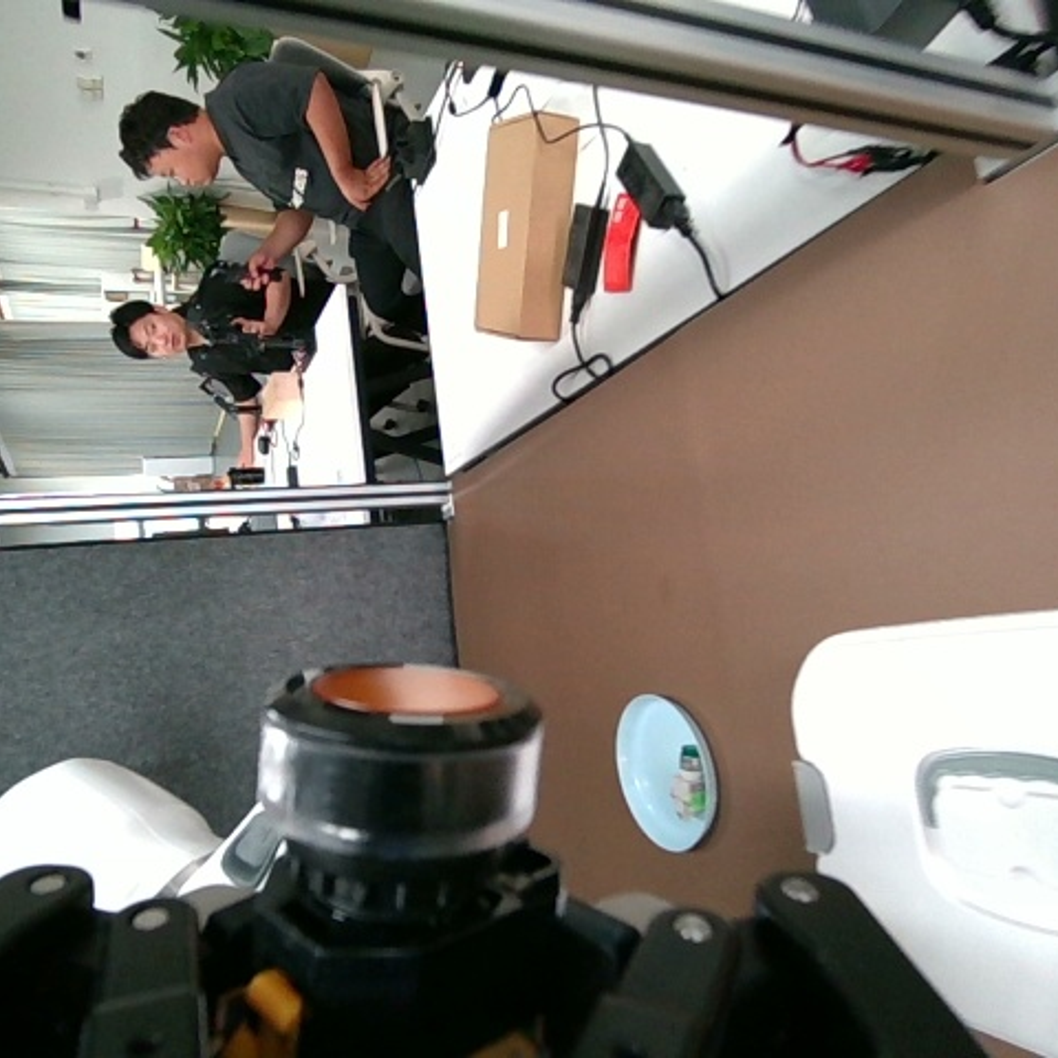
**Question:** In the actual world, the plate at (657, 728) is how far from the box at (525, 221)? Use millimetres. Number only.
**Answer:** 693

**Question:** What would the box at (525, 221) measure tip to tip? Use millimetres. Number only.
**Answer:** 281

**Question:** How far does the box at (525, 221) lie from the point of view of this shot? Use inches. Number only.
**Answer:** 45.8

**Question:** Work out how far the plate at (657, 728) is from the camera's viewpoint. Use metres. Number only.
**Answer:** 1.025

